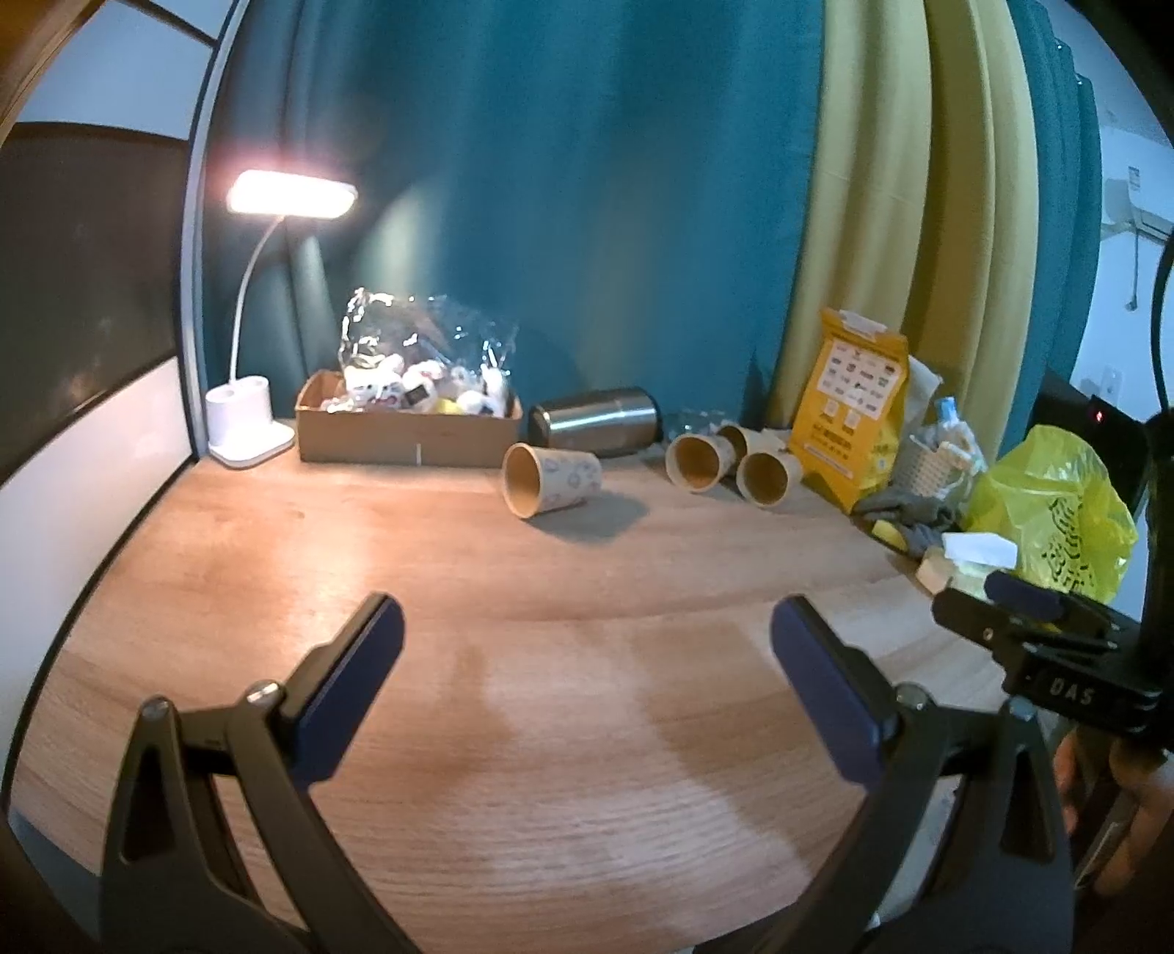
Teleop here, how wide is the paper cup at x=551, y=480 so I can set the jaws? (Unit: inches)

about 2.4 inches

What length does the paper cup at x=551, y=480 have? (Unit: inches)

about 4.0 inches

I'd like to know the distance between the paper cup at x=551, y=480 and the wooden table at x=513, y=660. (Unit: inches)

about 7.1 inches

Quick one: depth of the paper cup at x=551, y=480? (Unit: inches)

about 16.3 inches

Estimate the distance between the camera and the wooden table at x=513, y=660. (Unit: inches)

about 11.2 inches

